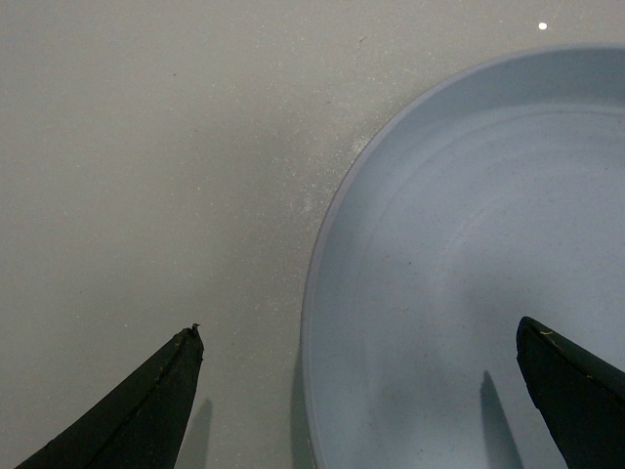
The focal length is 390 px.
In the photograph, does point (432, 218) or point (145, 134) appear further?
point (145, 134)

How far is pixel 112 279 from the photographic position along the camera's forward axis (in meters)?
0.142

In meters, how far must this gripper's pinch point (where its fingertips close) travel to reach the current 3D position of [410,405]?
0.039

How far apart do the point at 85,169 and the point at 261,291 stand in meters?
0.091

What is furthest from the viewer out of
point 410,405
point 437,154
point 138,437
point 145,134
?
point 145,134

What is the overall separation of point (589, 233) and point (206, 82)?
6.32 inches

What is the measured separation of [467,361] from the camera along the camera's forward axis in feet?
0.399

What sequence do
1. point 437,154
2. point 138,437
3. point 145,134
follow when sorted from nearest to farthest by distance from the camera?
point 138,437 < point 437,154 < point 145,134

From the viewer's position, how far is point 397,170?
134mm

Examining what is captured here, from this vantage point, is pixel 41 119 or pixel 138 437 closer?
pixel 138 437

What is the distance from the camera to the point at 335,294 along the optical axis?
4.80 inches

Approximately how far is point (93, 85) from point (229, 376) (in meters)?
0.142

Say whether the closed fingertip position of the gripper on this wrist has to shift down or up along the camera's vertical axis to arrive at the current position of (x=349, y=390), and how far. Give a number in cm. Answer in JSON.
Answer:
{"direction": "down", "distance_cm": 2.3}

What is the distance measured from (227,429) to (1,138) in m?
0.155

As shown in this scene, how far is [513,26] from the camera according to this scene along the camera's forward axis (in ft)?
0.555

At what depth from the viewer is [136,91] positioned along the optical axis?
17.1 cm

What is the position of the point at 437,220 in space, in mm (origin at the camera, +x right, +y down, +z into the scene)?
(43, -7, 137)

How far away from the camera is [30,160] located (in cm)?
16.2

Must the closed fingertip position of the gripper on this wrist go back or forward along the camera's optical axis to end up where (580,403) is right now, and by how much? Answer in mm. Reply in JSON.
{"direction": "back", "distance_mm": 22}

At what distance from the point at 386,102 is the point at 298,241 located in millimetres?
69

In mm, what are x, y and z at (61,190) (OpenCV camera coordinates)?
(-102, -20, 156)

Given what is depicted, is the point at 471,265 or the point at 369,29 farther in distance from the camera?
the point at 369,29

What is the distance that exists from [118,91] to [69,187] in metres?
0.048

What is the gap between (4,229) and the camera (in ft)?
0.497

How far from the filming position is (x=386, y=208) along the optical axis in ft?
0.437

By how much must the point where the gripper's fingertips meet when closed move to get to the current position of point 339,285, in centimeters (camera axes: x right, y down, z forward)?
(-0.1, -0.7, 2.2)

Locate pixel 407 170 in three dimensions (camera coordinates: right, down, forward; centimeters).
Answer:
(3.3, -2.4, 13.5)
